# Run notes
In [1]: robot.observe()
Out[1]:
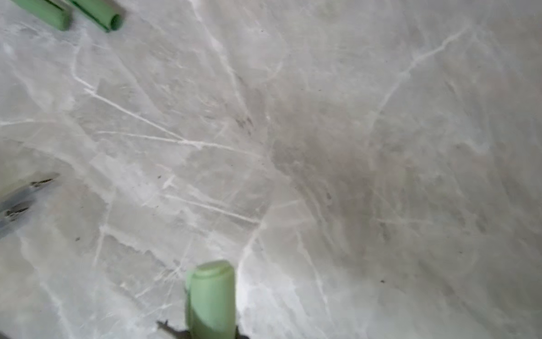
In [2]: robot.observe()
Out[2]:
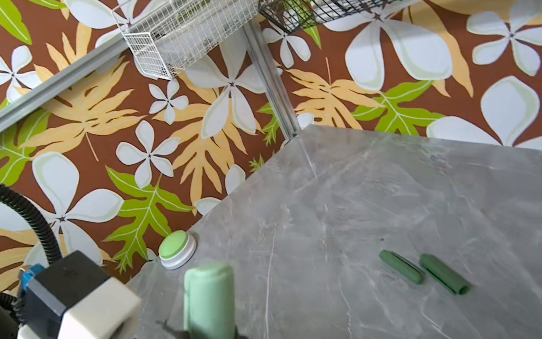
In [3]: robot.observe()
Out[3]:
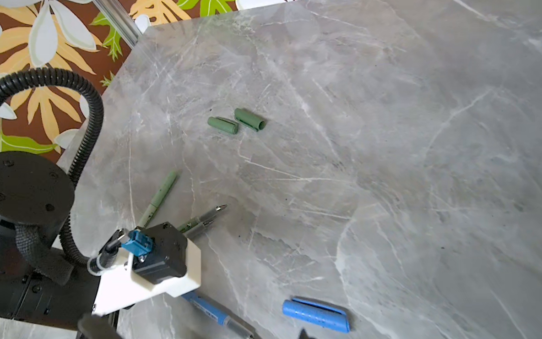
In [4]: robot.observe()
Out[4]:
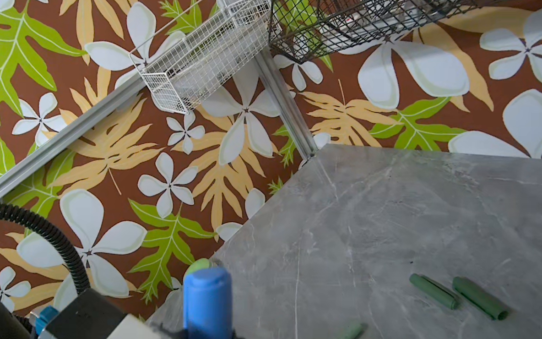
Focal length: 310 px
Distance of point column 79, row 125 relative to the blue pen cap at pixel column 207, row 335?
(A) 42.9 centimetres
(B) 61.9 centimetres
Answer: (B)
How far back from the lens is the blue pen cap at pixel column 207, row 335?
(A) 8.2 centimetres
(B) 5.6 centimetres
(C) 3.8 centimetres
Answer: (A)
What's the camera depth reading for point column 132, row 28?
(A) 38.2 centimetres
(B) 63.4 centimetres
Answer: (B)
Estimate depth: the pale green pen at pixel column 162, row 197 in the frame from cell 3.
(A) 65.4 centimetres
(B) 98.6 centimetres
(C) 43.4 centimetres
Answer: (C)
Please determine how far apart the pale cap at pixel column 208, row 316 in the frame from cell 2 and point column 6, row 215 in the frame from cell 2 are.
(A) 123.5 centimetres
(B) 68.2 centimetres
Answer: (B)
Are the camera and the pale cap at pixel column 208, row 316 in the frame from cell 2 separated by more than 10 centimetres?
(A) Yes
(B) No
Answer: (B)
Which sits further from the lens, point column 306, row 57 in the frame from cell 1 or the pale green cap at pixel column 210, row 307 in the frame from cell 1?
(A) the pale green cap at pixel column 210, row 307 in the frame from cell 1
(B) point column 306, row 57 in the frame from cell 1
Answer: (B)
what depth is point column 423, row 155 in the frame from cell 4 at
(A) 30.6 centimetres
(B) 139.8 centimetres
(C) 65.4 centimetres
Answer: (C)
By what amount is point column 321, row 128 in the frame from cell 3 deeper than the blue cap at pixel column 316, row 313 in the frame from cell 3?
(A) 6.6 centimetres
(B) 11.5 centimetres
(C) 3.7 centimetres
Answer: (B)
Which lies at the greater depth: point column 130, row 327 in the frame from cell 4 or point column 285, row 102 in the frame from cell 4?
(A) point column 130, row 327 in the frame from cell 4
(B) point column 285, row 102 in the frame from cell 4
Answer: (B)
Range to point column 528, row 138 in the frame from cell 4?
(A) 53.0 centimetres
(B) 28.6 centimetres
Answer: (A)
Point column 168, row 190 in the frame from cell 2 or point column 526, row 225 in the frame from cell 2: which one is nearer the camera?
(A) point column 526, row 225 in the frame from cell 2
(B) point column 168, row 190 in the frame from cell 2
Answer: (A)
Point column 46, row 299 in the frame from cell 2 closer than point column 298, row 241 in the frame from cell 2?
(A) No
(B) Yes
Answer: (B)
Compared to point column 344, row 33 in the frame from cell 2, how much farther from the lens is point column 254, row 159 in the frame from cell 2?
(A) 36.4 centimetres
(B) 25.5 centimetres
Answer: (B)
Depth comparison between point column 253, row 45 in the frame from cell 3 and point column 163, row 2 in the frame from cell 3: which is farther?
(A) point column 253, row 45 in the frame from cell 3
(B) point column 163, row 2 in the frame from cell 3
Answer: (B)
